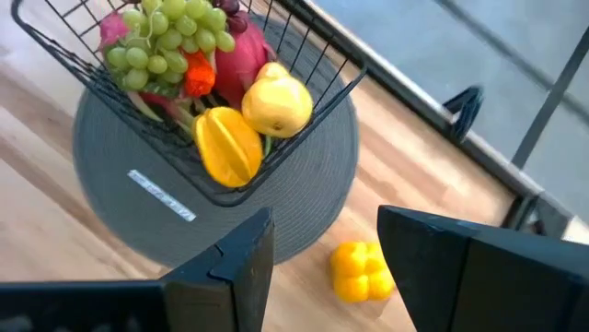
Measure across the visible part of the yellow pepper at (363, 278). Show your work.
Real size ≈ 6.7 cm
Opposite edges: (360, 242), (365, 300)
Apparent size = √((365 − 360)² + (300 − 242)²) = 58 px
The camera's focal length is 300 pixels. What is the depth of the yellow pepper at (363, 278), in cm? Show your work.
Depth = focal length × real size ÷ apparent size = 300 × 6.7 ÷ 58 = 34.7 cm
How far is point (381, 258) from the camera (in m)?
0.341
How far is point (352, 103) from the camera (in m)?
0.456
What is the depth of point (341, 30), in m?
0.477
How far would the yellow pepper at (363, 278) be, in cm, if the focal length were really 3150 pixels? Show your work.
Depth = focal length × real size ÷ apparent size = 3150 × 6.7 ÷ 58 = 363.9 cm
